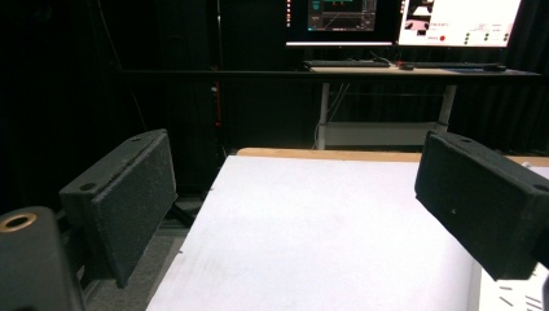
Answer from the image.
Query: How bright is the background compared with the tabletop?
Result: Much darker
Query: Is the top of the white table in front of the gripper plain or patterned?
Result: plain
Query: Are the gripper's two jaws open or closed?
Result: Open
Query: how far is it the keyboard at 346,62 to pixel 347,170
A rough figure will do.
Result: ~1.2 m
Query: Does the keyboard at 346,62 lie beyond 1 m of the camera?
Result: yes
